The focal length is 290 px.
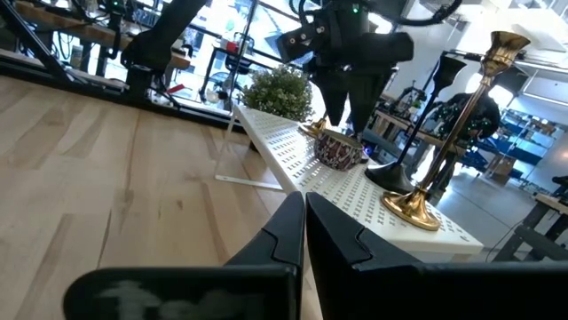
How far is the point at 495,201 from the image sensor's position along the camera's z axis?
3265mm

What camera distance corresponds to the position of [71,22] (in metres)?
1.30

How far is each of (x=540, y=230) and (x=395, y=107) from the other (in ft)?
5.44

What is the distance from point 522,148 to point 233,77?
343.0 cm

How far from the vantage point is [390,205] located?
0.30 metres

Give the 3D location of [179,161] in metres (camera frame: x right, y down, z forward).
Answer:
(-0.180, 0.001, 0.510)

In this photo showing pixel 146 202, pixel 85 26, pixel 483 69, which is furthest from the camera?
pixel 85 26

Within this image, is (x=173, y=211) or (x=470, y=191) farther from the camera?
(x=470, y=191)

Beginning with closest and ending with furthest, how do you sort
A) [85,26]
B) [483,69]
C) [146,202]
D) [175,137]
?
[483,69] → [146,202] → [175,137] → [85,26]

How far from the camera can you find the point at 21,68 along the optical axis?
1.818ft

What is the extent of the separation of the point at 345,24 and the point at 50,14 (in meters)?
1.50

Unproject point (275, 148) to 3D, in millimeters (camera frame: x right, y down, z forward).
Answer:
(-8, -15, 342)

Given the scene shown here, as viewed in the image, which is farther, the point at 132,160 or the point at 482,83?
the point at 132,160

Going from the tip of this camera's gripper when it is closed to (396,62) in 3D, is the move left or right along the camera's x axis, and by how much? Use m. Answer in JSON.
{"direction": "right", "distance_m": 0.113}

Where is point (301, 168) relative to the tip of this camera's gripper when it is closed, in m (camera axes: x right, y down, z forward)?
(0.010, -0.010, 0.204)

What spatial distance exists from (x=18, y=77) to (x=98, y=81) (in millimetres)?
136

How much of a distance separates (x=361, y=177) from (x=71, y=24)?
1.55 metres

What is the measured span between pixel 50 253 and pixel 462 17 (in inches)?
173.55

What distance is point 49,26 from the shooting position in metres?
1.27

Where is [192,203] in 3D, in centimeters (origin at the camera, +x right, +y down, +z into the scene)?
(-12.9, 6.1, 41.5)

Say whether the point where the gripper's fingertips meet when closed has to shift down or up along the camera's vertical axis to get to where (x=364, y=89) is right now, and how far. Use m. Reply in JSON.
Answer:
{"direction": "up", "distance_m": 0.099}

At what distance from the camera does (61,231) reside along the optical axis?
0.29 metres

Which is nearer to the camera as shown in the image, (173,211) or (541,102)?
(173,211)

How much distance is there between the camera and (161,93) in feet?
2.29

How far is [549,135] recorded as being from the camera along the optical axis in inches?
125.91

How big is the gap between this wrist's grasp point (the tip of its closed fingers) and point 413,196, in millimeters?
247

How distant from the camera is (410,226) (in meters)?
0.29
